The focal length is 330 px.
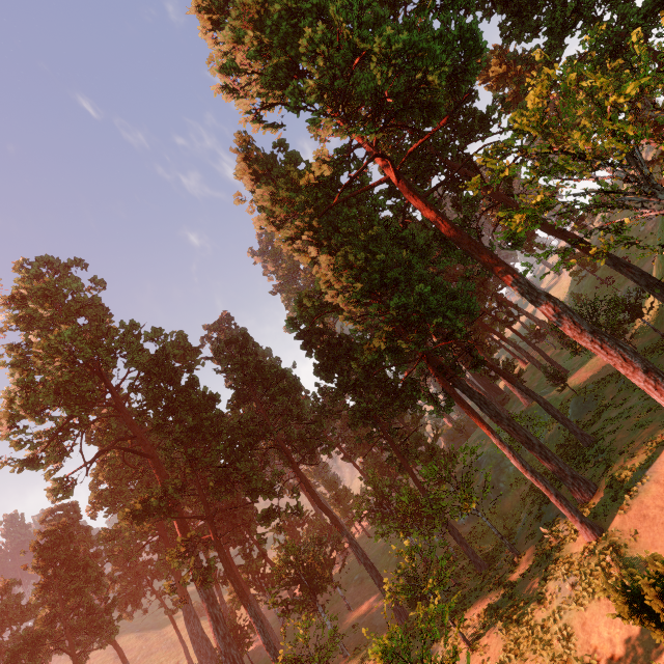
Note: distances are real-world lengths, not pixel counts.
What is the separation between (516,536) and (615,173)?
76.4ft

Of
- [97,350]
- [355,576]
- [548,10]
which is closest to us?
[548,10]

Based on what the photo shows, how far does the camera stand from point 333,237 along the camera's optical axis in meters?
21.9

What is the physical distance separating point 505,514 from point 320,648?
19.8 meters

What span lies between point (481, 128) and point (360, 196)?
434 inches

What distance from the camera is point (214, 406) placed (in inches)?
1293

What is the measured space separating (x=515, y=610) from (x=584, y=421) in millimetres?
18091

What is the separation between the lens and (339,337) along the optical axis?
31.5m

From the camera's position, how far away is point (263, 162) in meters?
29.2

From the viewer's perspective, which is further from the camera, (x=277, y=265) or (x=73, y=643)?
(x=277, y=265)

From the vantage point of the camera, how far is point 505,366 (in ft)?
144

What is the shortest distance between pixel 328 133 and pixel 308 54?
4.34m

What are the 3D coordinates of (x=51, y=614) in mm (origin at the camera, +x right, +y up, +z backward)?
(-29005, -29219, -34312)

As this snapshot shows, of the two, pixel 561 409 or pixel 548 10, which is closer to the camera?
pixel 548 10

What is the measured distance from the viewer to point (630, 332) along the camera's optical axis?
3444 centimetres

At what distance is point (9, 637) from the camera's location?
38406 mm

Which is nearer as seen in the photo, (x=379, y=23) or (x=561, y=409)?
(x=379, y=23)

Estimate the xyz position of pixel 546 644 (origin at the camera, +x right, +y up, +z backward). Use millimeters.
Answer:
(8530, -12455, -13219)

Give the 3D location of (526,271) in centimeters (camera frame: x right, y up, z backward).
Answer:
(1094, 341, -1867)

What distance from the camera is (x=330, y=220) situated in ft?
75.3

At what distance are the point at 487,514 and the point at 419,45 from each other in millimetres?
37402

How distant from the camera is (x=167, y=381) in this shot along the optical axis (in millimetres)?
32906

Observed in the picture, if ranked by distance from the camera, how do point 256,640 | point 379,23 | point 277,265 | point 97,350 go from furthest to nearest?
point 277,265 > point 256,640 > point 97,350 > point 379,23
